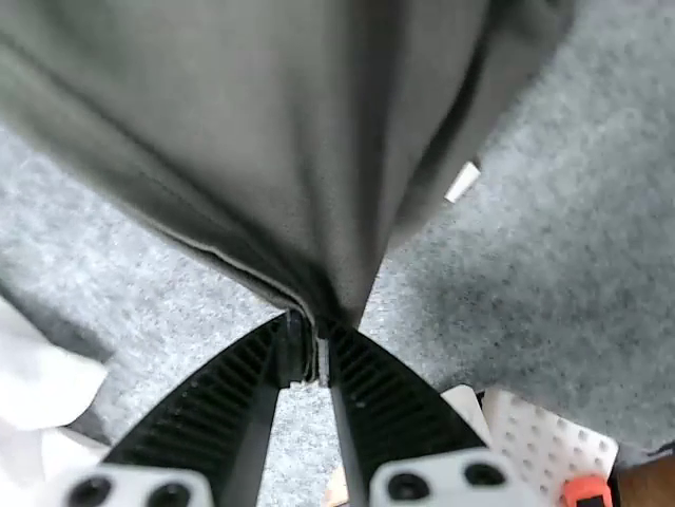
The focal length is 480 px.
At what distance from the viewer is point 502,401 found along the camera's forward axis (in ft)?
0.644

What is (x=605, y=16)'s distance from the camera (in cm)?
15.1

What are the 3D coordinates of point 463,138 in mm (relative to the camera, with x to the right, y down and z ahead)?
(45, -36, 157)

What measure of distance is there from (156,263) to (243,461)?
11.7 centimetres

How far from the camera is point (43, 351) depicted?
0.193 meters

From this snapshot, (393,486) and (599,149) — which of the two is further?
(599,149)

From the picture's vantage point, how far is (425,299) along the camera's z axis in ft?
0.618

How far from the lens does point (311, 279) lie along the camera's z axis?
6.10 inches

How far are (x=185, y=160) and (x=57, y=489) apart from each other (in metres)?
0.112

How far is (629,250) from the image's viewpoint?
177 millimetres

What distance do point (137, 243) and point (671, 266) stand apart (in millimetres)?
199

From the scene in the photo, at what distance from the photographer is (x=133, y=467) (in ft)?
0.255

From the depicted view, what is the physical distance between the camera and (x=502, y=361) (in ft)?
0.646

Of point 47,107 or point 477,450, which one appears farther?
point 47,107

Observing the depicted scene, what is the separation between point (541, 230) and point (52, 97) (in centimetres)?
17.4

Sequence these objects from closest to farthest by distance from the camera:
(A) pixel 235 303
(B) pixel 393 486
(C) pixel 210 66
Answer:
(B) pixel 393 486 < (C) pixel 210 66 < (A) pixel 235 303

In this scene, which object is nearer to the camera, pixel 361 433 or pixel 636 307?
pixel 361 433

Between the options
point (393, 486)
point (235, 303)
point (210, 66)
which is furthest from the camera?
point (235, 303)

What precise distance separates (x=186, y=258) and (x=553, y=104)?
5.57 inches

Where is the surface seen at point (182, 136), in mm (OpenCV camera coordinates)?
(-47, -37, 159)

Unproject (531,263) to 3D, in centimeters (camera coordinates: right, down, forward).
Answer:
(7.7, 0.6, 18.1)

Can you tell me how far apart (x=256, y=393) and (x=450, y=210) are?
10.5cm

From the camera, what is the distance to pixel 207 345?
0.654ft
